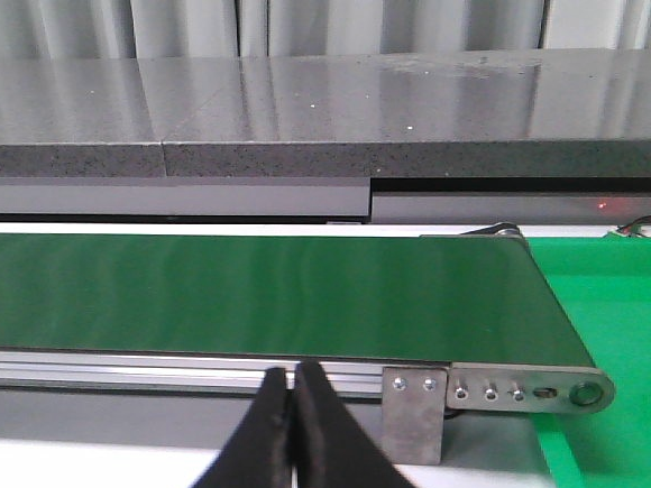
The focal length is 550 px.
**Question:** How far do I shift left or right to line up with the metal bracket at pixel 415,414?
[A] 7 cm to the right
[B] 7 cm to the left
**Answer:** [A]

